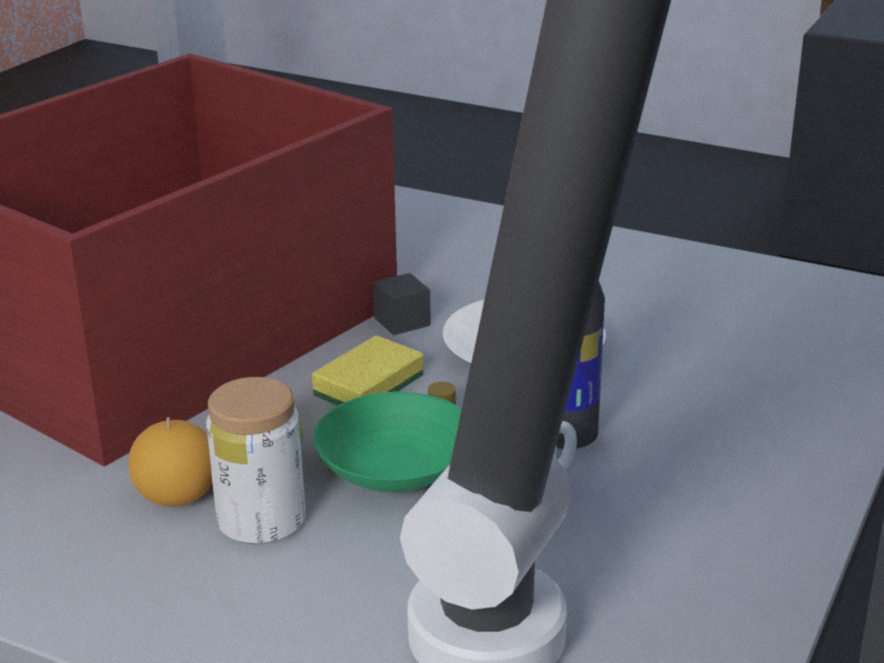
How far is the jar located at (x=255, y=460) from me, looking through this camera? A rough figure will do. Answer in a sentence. The jar located at (x=255, y=460) sits 4 ft from the camera.
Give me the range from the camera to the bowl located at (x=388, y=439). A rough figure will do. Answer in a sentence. The image puts the bowl located at (x=388, y=439) at a depth of 4 ft.
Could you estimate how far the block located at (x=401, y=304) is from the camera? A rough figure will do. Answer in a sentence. Along the camera's viewing axis, the block located at (x=401, y=304) is 5 ft out.
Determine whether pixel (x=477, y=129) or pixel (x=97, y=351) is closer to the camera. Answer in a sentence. Between pixel (x=477, y=129) and pixel (x=97, y=351), the one closer to the camera is pixel (x=97, y=351).
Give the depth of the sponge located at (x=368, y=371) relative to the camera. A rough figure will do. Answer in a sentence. The sponge located at (x=368, y=371) appears at a camera distance of 4 ft.
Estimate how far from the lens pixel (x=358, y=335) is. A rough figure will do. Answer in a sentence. The depth at pixel (x=358, y=335) is 5 ft.
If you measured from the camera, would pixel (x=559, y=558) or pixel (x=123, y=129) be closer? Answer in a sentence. Looking at pixel (x=559, y=558) and pixel (x=123, y=129), what sits nearer the lens is pixel (x=559, y=558).
